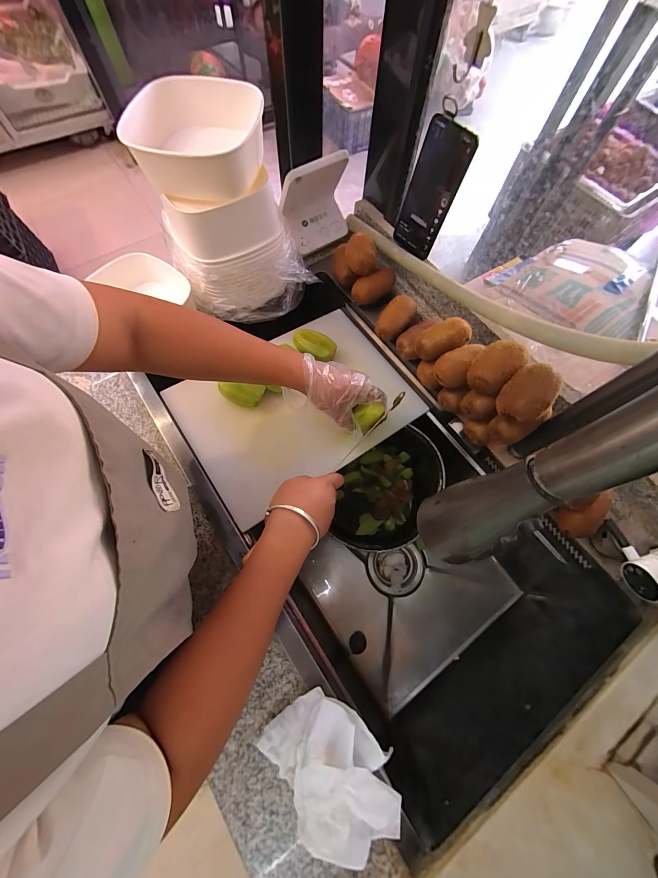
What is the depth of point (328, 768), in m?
0.288
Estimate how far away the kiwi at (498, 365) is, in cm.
39.8
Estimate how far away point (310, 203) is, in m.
0.502
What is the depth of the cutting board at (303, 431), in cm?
51.8
